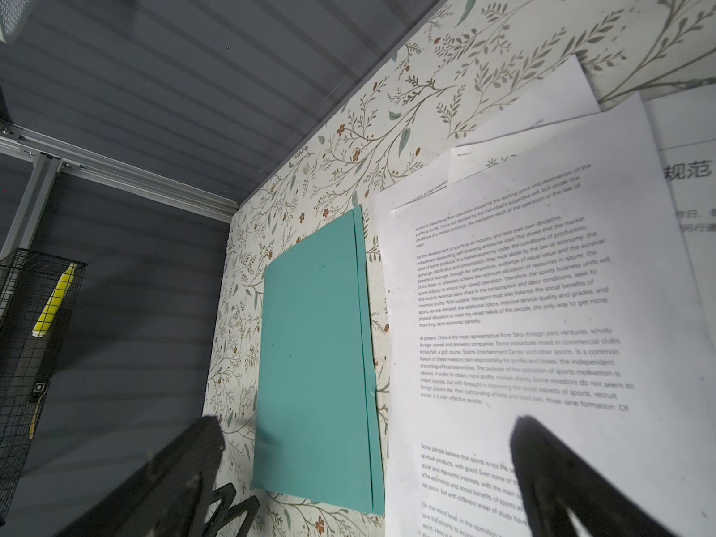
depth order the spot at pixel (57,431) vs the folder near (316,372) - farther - the spot at pixel (57,431)
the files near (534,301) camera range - 20.6 cm
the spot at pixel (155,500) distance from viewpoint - 6.8 cm
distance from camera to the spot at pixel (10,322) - 57.2 cm
